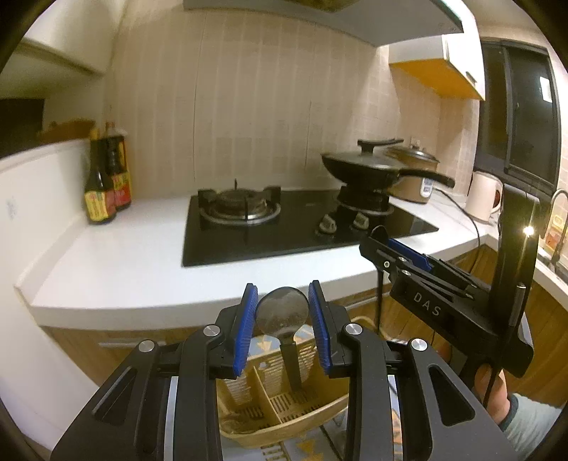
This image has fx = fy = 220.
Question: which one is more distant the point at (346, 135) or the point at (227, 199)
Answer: The point at (346, 135).

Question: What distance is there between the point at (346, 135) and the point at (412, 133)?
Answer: About 48.8 cm.

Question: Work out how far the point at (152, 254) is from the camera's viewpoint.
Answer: About 37.2 cm.

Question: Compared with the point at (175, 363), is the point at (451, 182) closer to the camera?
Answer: No.

